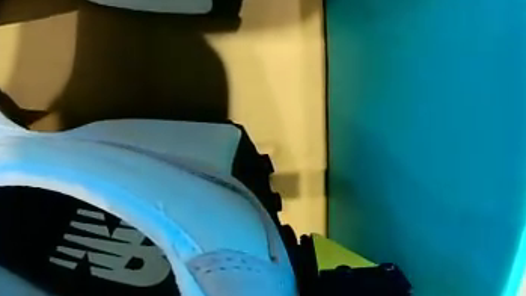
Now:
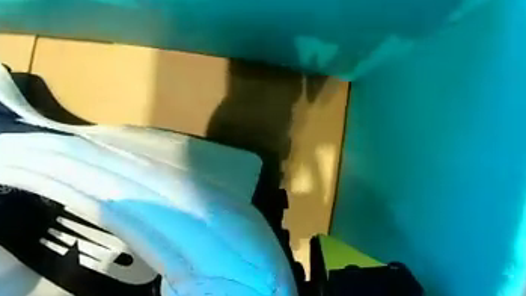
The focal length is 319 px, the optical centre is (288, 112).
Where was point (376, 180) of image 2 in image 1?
out of view
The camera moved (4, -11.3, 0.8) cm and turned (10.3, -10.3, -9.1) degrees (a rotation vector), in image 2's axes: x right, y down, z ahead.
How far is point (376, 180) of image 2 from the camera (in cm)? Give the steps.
In image 1: out of view, so can't triangulate
Depth ≈ 13.0 cm
